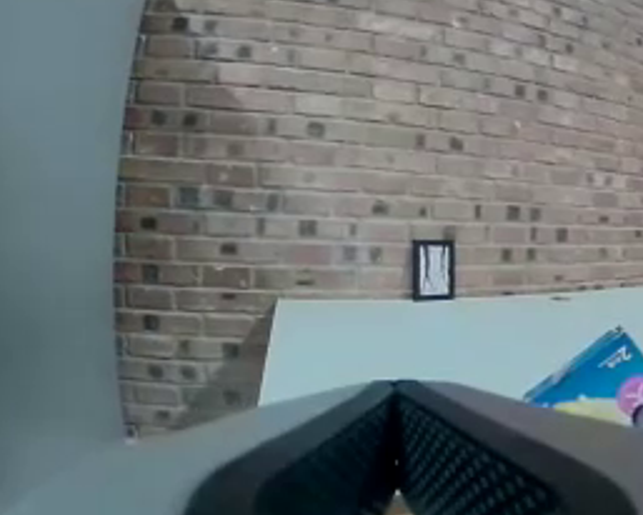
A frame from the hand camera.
Query: Figure out whether the brick wall at [401, 68] or point [103, 231] is nearer the camera.
Result: Point [103, 231].
Query: Say the depth of point [73, 296]. In millimetres, please. No need to be exact.
Result: 634mm.
Query: Say the depth of point [256, 71]. In millimetres, please. No need to be exact.
Result: 832mm.
